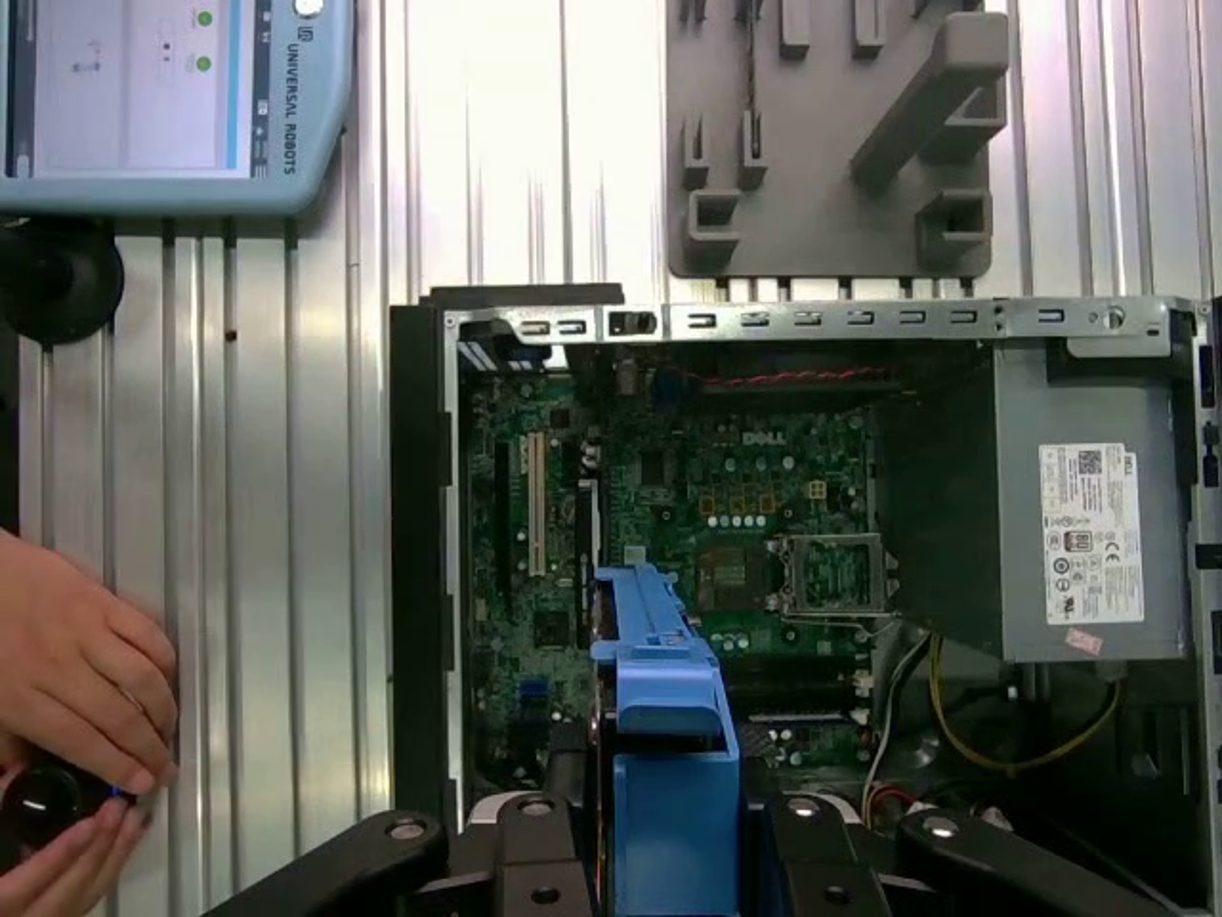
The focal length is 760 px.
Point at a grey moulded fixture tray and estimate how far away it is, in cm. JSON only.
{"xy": [833, 125], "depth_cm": 48.5}
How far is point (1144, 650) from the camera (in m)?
0.32
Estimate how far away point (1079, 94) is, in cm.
49.9
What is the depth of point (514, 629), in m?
0.46
